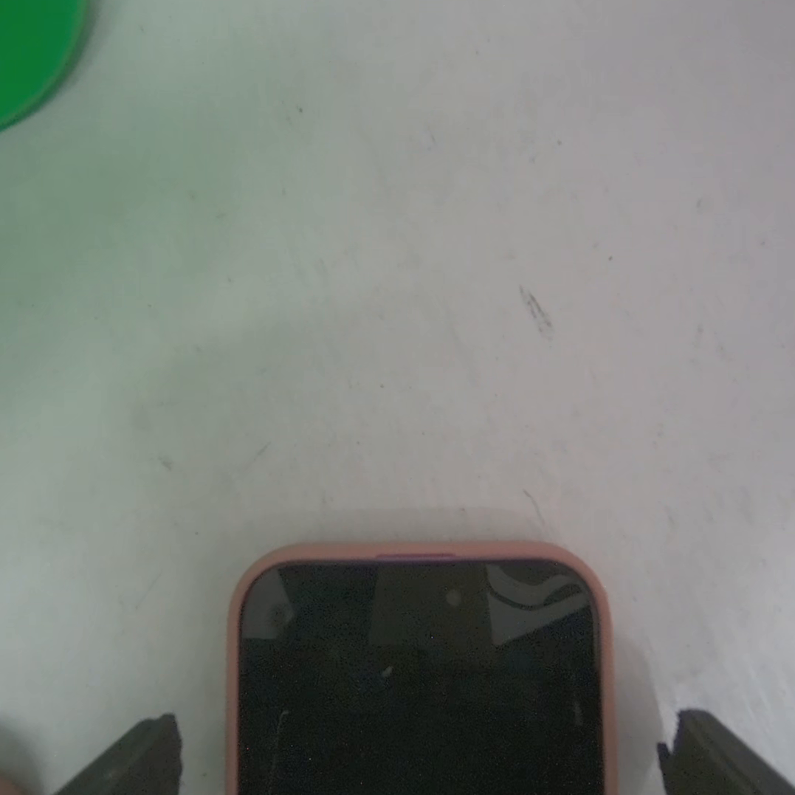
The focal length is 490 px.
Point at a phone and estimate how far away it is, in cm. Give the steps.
Location: (419, 719)
Edge pixels: (229, 708), (613, 708)
Apparent size = 613 − 229 = 384 px
Actual size ≈ 7.1 cm
Depth = focal length × actual size / apparent size = 490 × 7.1 / 384 = 9.1 cm
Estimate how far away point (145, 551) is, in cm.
10.9
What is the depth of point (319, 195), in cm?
11.4
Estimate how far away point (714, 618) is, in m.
0.103
